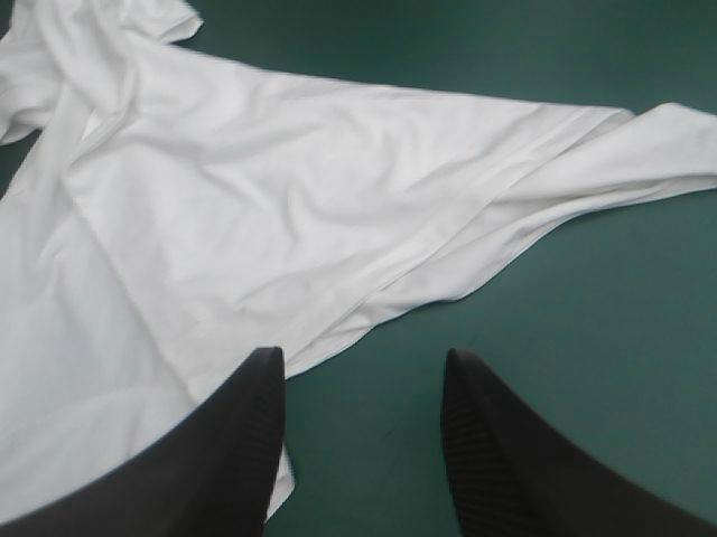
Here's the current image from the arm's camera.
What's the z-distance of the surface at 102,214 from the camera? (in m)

0.433

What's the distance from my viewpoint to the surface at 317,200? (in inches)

16.0

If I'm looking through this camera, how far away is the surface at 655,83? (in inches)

15.8

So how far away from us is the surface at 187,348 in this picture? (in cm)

39.4

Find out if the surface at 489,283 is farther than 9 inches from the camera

yes

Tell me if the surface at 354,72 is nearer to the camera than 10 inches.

no

